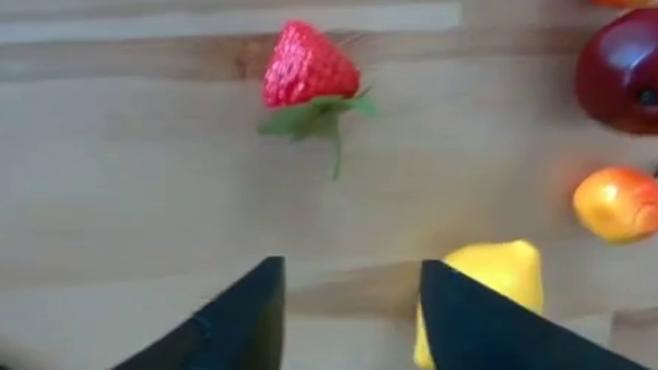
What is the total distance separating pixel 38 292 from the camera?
17.2 cm

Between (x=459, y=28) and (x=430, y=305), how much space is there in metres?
0.121

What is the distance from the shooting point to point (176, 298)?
7.26 inches

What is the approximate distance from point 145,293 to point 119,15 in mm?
103

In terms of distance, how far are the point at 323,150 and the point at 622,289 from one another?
0.167m

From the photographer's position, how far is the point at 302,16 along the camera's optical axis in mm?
164

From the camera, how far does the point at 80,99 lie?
0.514ft

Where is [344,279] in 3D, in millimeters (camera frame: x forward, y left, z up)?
(198, -7, -40)

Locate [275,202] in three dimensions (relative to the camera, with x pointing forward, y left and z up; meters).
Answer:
(0.182, 0.021, -0.007)

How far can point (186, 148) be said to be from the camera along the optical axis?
169mm

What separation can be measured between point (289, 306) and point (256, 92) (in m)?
0.090

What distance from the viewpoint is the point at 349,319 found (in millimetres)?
204

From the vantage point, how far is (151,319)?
185mm

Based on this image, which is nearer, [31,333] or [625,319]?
[31,333]

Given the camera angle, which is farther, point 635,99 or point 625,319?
point 625,319

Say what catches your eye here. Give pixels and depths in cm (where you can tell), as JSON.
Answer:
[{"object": "strawberry", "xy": [308, 67], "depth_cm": 14.6}, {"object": "small orange fruit", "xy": [620, 205], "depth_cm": 18.7}, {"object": "yellow lemon", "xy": [496, 279]}, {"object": "maroon fruit", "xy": [657, 67], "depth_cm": 15.6}]

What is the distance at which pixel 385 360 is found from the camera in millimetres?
215
